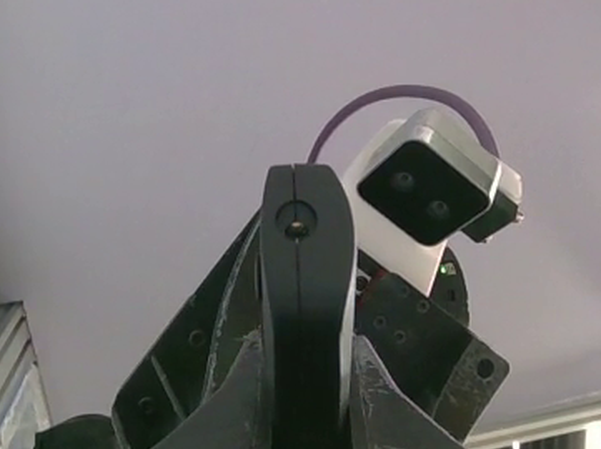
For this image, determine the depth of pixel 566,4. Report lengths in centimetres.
78.9 centimetres
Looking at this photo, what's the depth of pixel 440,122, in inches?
9.9 inches
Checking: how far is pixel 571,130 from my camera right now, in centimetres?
83.8 centimetres
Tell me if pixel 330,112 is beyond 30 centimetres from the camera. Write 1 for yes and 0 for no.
1
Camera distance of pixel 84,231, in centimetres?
75.5 centimetres
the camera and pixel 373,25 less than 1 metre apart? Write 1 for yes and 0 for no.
1
